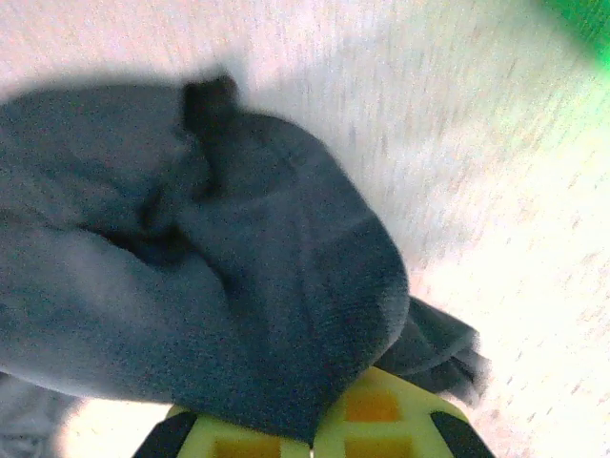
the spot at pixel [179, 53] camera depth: 0.310 metres
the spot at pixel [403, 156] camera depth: 0.258 metres
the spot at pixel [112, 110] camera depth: 0.293 metres
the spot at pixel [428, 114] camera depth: 0.256 metres
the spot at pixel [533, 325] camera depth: 0.231 metres
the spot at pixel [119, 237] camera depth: 0.252 metres
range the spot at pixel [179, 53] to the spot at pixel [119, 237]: 0.165 metres
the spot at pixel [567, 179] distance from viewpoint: 0.232 metres
